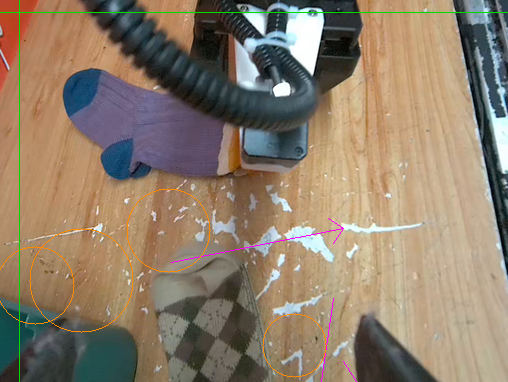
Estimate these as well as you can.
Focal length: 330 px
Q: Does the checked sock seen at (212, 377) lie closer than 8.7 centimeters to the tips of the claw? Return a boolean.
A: False
